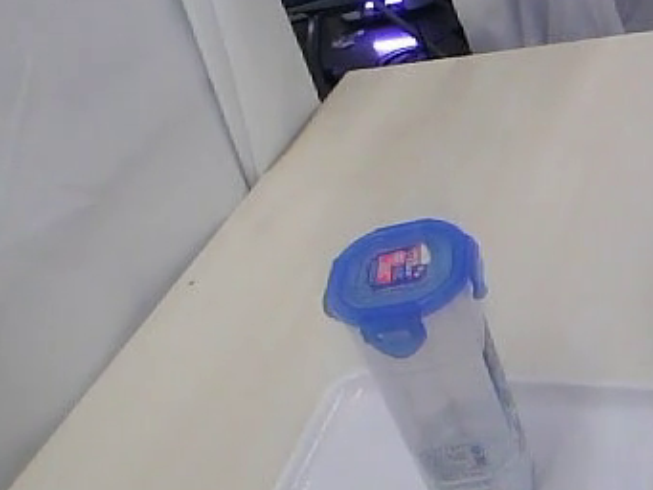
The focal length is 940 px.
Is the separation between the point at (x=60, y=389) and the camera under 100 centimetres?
Yes
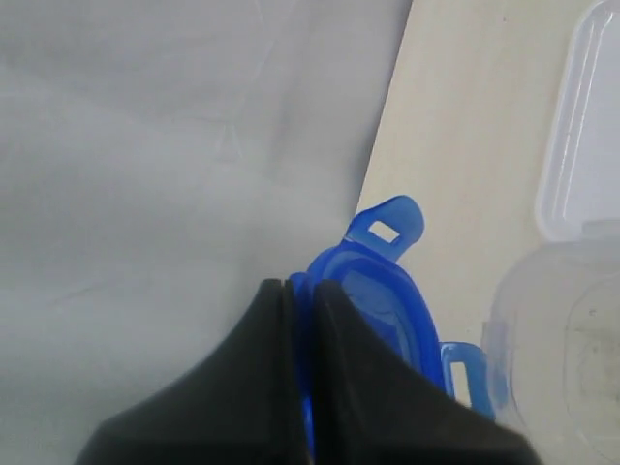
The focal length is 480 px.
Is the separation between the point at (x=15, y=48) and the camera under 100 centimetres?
Yes
